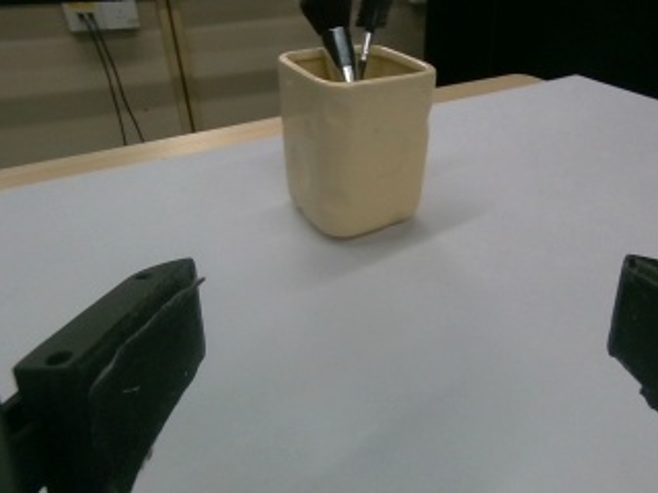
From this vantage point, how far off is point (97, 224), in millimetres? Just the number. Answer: 331
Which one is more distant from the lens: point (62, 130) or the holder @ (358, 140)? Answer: point (62, 130)
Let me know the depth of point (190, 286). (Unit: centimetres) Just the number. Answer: 8.9
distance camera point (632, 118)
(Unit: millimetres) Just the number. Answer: 501
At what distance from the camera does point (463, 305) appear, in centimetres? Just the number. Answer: 25.8
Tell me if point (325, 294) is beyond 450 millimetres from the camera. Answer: No
